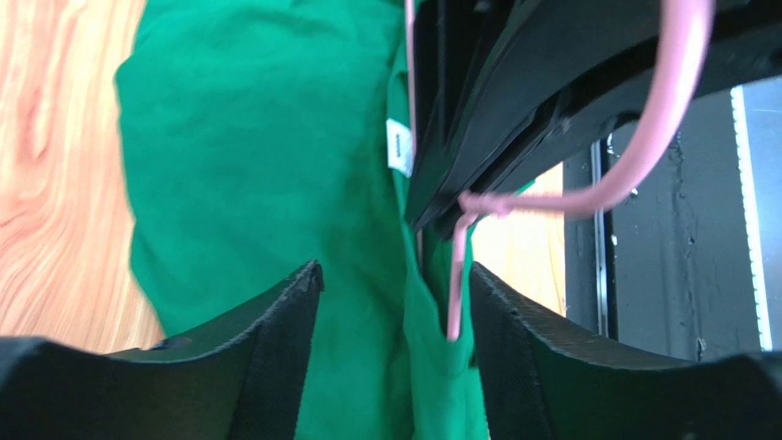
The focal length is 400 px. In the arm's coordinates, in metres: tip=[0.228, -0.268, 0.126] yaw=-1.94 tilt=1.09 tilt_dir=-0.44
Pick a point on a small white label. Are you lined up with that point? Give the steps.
Small white label: at (398, 146)
Spot straight below the gripper: (377, 286)
Gap right in the image ~ 0.009 m
Gap up in the image ~ 0.079 m
Image right, in the arm's axes = (cos(yaw), sin(yaw)) = (cos(-1.94), sin(-1.94)) = (-0.361, -0.933)
Image up, in the arm's axes = (-sin(yaw), cos(yaw)) = (0.933, -0.361)
Move = gap right * image right + gap up * image up = 0.009 * (-0.361, -0.933) + 0.079 * (0.933, -0.361) = (0.070, -0.037) m
New position = tip + move = (0.228, -0.268) + (0.070, -0.037) = (0.298, -0.305) m
Length of the move = sqrt(0.070**2 + (-0.037)**2) = 0.079 m
Lined up (within 0.02 m)? 0.079 >= 0.02, so no
